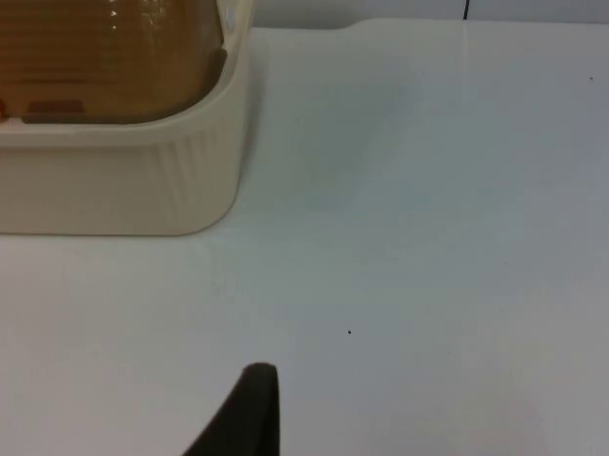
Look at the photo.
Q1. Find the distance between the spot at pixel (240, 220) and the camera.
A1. Looking through the camera, the spot at pixel (240, 220) is about 53.1 centimetres away.

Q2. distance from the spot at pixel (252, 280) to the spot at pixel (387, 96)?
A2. Straight-line distance, the spot at pixel (252, 280) to the spot at pixel (387, 96): 27.9 centimetres.

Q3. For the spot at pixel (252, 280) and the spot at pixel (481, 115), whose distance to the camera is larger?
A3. Between the spot at pixel (252, 280) and the spot at pixel (481, 115), the one lying at greater depth is the spot at pixel (481, 115).

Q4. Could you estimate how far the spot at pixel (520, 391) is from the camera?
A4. From the look of it, the spot at pixel (520, 391) is 41.2 centimetres from the camera.

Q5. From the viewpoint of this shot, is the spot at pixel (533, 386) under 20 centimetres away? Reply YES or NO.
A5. NO

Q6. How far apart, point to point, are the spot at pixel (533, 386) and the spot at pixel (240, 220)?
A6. From the spot at pixel (533, 386) to the spot at pixel (240, 220) it is 27.2 centimetres.

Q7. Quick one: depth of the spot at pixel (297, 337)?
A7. Along the camera's viewing axis, the spot at pixel (297, 337) is 44.7 centimetres out.

